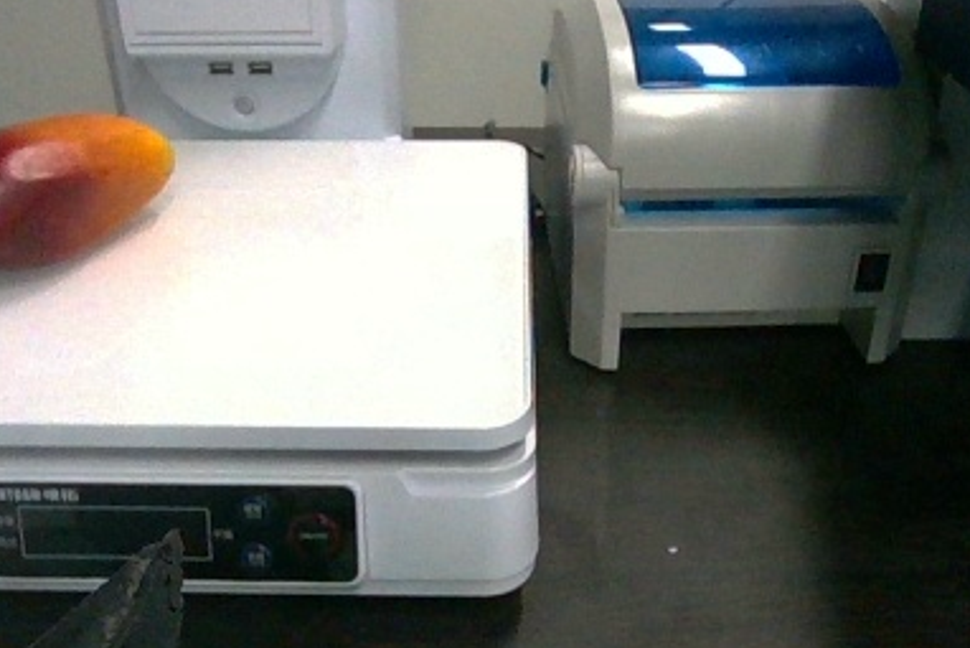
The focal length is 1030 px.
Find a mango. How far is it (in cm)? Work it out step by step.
Position in the image: (34, 189)
Edges: (27, 124), (50, 264)
Size in the image = √((50 − 27)² + (264 − 124)²) = 142 px
True size ≈ 5.9 cm
Depth = focal length × true size / size in the image = 1030 × 5.9 / 142 = 42.8 cm
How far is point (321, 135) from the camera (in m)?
0.669
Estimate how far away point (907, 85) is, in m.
0.482
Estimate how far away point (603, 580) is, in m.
0.407
